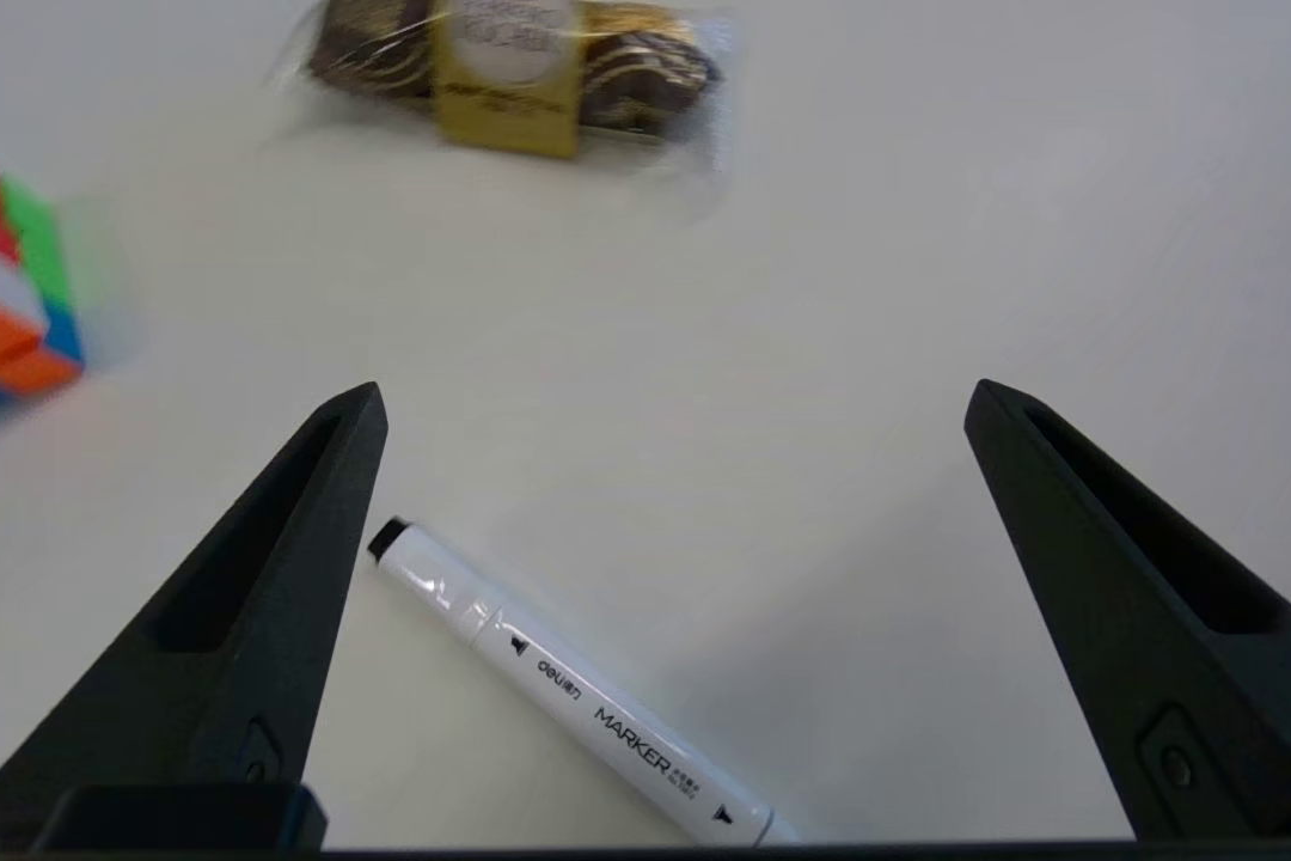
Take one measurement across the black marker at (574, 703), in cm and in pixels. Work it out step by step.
Actual size ≈ 1.4 cm
Endpoints: (559, 723), (598, 674)
Size in the image = √((598 − 559)² + (723 − 674)²) = 63 px
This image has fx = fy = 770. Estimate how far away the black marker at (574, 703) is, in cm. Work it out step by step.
Distance from the camera = focal length × actual size / size in the image = 770 × 1.4 / 63 = 17.1 cm
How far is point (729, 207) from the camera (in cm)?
22.8
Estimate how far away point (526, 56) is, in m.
0.211
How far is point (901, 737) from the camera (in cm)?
18.7
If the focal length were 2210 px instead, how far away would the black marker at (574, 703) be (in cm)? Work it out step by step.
Distance from the camera = focal length × actual size / size in the image = 2210 × 1.4 / 63 = 49.1 cm
